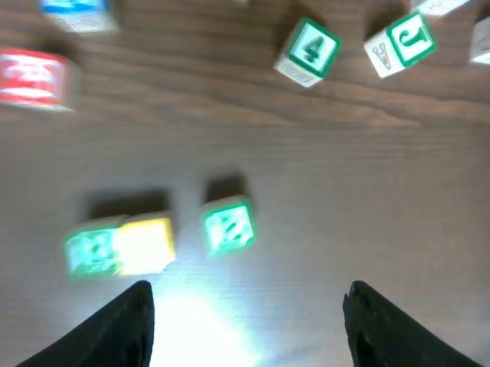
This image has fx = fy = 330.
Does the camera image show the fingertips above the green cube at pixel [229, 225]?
No.
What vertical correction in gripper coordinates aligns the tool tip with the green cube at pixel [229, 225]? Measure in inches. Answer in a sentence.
The up/down offset of the green cube at pixel [229, 225] from the tool axis, in the gripper frame, is 1.9 in down.
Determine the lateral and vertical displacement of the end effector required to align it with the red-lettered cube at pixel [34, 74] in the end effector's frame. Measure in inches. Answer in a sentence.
The alignment correction needed for the red-lettered cube at pixel [34, 74] in the gripper's frame is 4.9 in to the left and 1.8 in up.
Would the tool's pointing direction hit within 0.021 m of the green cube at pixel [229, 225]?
No.
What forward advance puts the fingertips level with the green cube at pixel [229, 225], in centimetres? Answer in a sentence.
To be level with the green cube at pixel [229, 225], the gripper must still advance 11.2 cm.
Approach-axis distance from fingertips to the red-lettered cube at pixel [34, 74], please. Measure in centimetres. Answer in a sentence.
To be level with the red-lettered cube at pixel [34, 74], the gripper must still advance 12.9 cm.
